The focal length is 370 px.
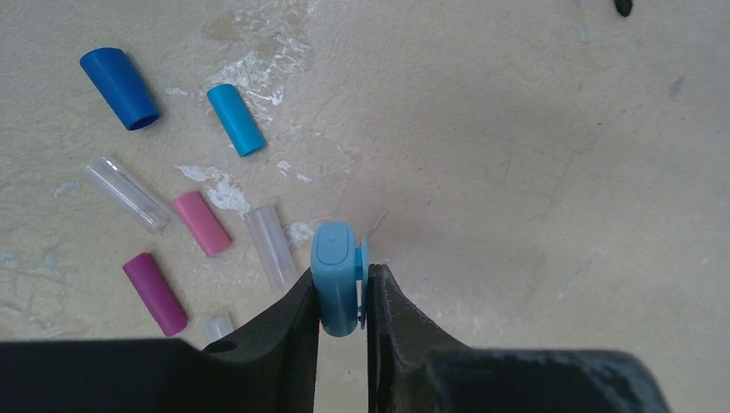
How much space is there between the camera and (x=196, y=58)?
16.0 cm

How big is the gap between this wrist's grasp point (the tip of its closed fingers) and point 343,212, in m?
0.037

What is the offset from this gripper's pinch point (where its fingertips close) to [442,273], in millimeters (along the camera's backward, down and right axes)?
(-37, 8, 44)

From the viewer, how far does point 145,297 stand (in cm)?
17.1

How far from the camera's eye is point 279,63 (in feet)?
0.531

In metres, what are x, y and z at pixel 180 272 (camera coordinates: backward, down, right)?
(-0.180, 0.031, -0.093)

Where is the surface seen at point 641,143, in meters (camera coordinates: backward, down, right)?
(-0.175, -0.032, 0.130)

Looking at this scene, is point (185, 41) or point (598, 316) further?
point (598, 316)

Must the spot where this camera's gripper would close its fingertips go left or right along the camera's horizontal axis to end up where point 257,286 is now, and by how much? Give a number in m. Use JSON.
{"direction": "left", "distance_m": 0.048}

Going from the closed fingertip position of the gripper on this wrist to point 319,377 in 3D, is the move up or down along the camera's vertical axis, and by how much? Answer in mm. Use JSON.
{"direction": "down", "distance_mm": 64}

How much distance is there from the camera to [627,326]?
0.196 meters

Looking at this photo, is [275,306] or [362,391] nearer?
[275,306]

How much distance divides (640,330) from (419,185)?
0.478ft

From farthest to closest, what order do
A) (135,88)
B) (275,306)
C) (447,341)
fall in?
(135,88), (275,306), (447,341)

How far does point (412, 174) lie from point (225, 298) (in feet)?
0.364

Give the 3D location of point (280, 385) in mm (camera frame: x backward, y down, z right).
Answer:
(-73, 35, -18)

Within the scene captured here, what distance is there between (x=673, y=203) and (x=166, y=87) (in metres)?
0.248

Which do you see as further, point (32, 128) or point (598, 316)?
point (598, 316)

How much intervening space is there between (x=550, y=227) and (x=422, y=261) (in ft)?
0.216

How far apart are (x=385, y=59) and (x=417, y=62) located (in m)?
0.014

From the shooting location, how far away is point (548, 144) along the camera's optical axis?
0.174 metres

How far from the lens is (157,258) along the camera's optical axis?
0.178 m

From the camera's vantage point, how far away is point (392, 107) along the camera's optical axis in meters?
0.168

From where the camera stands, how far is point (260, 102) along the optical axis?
165mm

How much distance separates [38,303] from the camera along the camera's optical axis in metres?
0.180

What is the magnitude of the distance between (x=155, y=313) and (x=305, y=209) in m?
0.087

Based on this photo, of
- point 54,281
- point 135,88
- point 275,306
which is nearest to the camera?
point 275,306
